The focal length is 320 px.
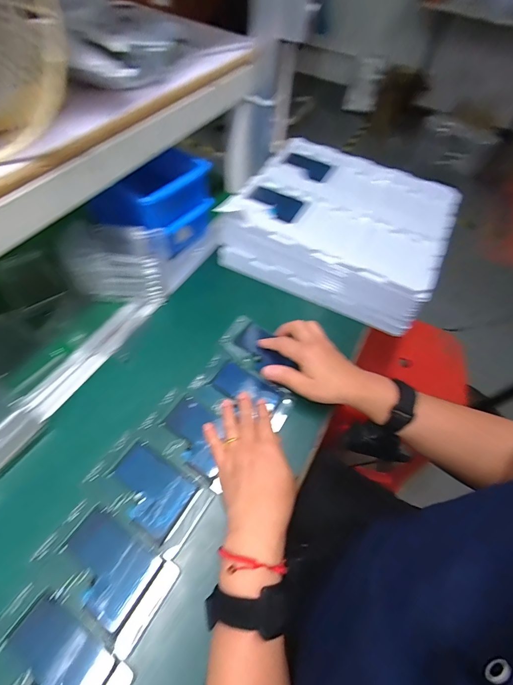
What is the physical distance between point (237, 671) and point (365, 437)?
24.7 centimetres

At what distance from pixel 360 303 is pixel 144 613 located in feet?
1.45

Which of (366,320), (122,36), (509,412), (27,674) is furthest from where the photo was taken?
(509,412)

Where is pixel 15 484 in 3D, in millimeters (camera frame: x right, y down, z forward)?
(-293, 172, 387)

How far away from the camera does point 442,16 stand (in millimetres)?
1642

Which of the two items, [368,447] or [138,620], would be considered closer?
[138,620]

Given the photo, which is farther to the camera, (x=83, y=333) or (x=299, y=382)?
(x=83, y=333)

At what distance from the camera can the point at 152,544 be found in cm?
32.1

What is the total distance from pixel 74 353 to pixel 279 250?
0.32 meters

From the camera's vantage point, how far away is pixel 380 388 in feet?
1.26

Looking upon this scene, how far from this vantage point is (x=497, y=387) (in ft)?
3.52

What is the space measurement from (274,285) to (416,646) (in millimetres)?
445

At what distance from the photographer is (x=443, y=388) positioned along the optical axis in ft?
2.87

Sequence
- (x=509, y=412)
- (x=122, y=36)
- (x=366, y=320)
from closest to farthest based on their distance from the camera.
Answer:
(x=122, y=36), (x=366, y=320), (x=509, y=412)

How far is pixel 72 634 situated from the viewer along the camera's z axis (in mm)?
279

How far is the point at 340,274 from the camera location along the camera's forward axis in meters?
0.46

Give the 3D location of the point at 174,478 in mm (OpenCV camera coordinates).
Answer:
(-91, 151, 356)

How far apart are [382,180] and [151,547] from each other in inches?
25.79

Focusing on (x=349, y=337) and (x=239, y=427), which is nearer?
(x=239, y=427)

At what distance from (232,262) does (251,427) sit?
28.7 centimetres

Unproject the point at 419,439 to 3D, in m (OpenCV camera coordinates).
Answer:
(0.193, 0.115, 0.383)

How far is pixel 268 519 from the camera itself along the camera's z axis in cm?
29.1

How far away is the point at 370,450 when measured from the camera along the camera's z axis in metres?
0.39
